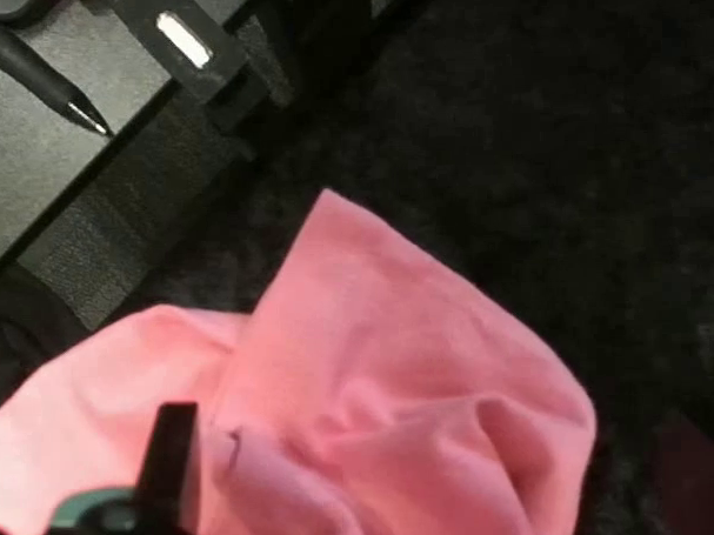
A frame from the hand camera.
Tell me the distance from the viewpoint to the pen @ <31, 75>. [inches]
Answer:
I'd estimate 10.8 in.
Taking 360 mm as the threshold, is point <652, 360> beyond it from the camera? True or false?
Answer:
False.
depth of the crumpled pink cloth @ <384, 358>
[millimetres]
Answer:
About 209 mm.
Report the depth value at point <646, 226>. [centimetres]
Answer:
The camera is 23.1 cm from point <646, 226>.
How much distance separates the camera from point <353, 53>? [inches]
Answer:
Estimated at 9.2 in.
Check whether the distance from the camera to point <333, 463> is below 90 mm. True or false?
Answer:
False.
